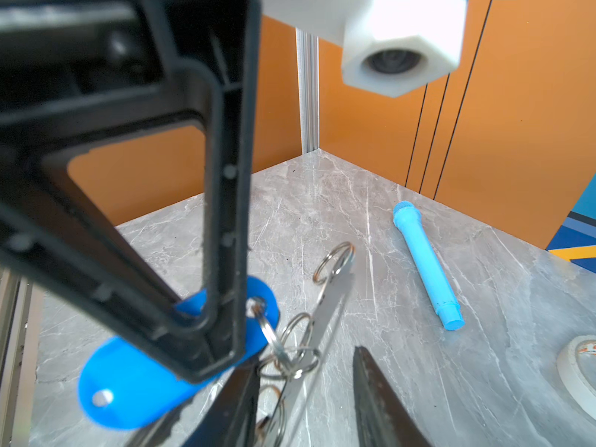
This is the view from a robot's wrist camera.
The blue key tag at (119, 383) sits 6.2 centimetres from the camera.
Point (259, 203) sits 58.8 centimetres from the camera.
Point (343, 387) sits 28.9 centimetres from the camera.
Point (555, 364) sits 29.0 centimetres from the camera.
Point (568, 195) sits 37.3 centimetres from the camera.
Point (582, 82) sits 31.9 centimetres from the camera.
